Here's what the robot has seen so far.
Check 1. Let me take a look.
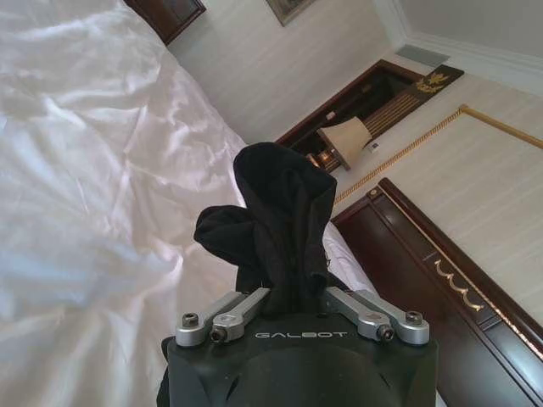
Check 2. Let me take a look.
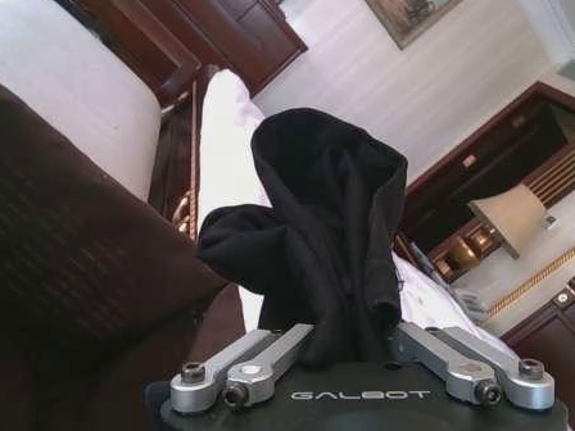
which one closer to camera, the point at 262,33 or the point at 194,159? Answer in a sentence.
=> In the depth comparison of the point at 262,33 and the point at 194,159, the closer one is the point at 194,159.
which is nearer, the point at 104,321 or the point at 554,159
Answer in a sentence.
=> In this photo, of the point at 104,321 and the point at 554,159, the one closer to the camera is the point at 104,321.
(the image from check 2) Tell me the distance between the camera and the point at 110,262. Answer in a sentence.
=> Looking through the camera, the point at 110,262 is about 1.6 feet away.
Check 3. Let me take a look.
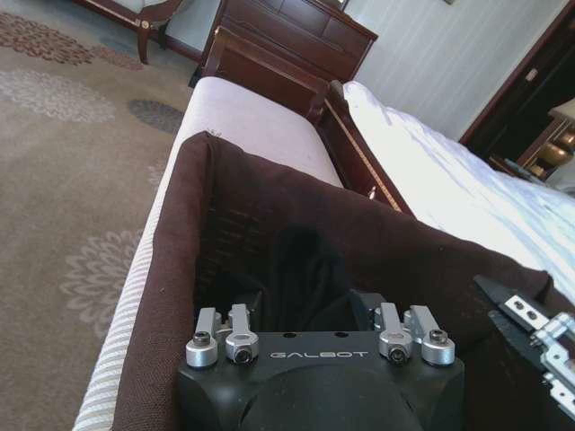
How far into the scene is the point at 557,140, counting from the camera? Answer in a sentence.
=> Seen from the camera, the point at 557,140 lies at a depth of 8.2 feet.
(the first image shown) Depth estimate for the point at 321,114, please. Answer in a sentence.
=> From where the picture was taken, the point at 321,114 is about 12.4 feet away.
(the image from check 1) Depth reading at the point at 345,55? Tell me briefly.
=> The depth of the point at 345,55 is 11.8 feet.
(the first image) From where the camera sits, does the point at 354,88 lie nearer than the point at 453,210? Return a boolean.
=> False
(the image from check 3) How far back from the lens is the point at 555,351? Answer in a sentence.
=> The z-distance from the camera to the point at 555,351 is 0.7 feet.
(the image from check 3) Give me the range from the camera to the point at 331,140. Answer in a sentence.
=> The point at 331,140 appears at a camera distance of 4.7 feet.
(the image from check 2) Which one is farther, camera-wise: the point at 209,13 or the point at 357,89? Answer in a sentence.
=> Of the point at 209,13 and the point at 357,89, the more distant from the viewpoint is the point at 357,89.
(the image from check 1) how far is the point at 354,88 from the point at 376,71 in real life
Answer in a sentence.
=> The 3D distance between the point at 376,71 and the point at 354,88 comes to 0.9 feet.
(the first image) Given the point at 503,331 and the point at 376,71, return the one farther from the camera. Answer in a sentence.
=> Of the point at 503,331 and the point at 376,71, the one sitting further away is the point at 376,71.
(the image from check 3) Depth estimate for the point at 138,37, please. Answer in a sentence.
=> The distance between the lens and the point at 138,37 is 7.5 feet.
